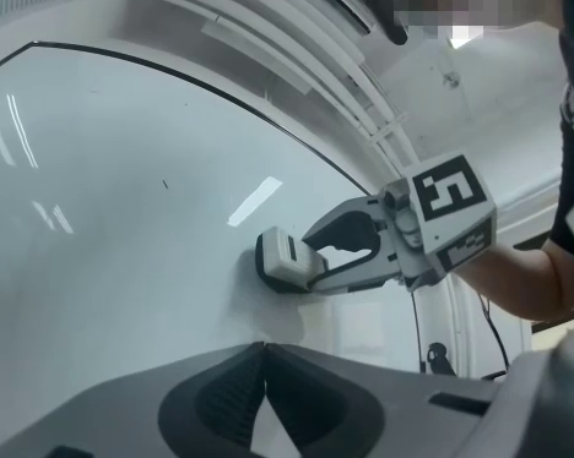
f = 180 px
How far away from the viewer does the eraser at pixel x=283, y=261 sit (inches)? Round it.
Roughly 7 inches
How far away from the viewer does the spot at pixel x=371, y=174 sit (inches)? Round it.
Roughly 85 inches
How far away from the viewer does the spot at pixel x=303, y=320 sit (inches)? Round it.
Roughly 9 inches
